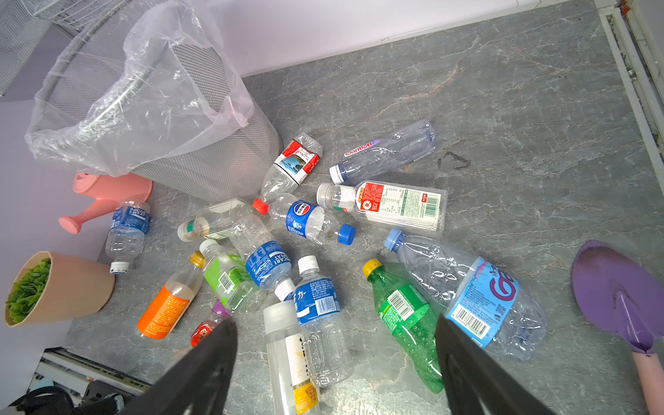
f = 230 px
Suppose a detector swapped the horizontal pixel positions of the white-labelled bottle near [296, 215] and the blue label near [480, 309], with x growing rightward. Would the x-value it gives the white-labelled bottle near [296, 215] be too large or too small?
too large
From the camera's perspective, should a hand pushing the blue label near [480, 309] sideways toward the gripper start on its right or left side?
right
